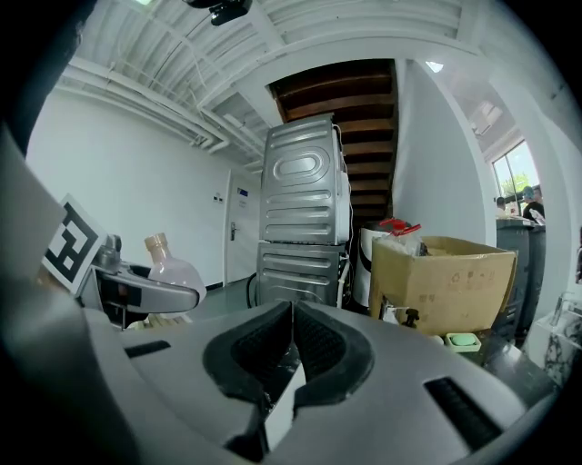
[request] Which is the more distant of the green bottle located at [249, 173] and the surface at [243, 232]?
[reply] not in this picture
